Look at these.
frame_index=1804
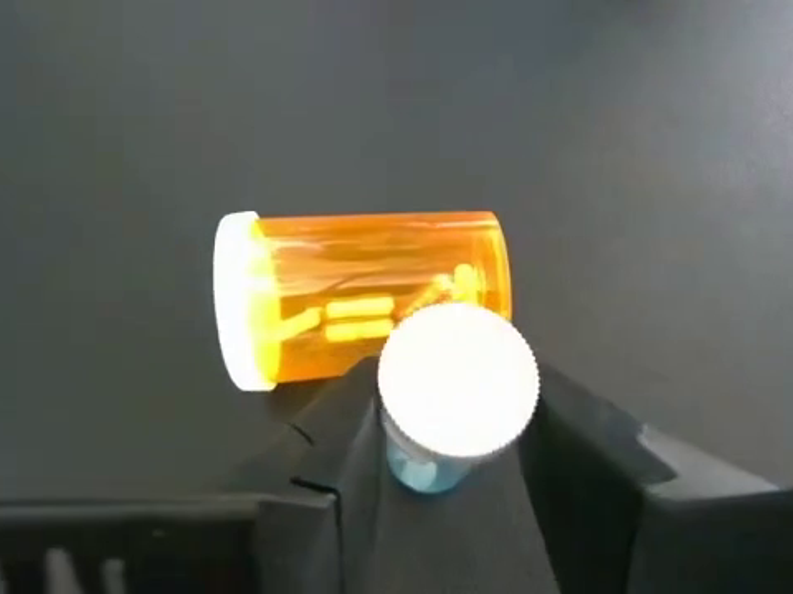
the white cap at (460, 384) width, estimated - 2.6 cm
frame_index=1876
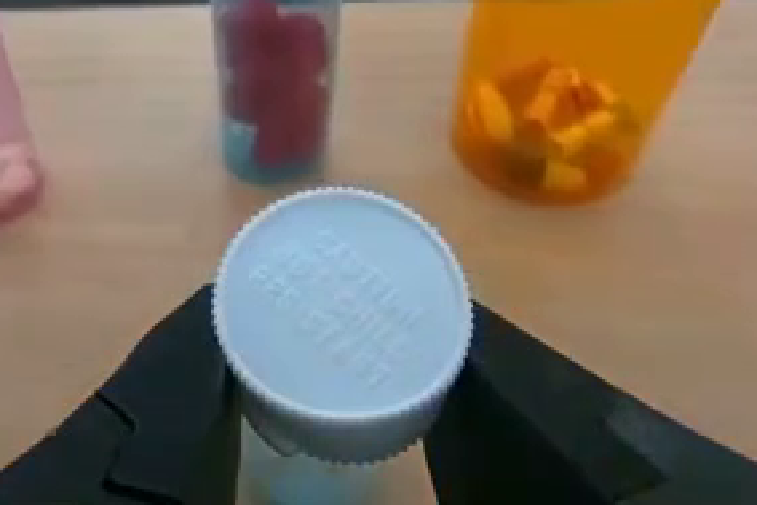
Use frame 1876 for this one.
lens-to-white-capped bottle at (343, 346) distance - 8.6 cm
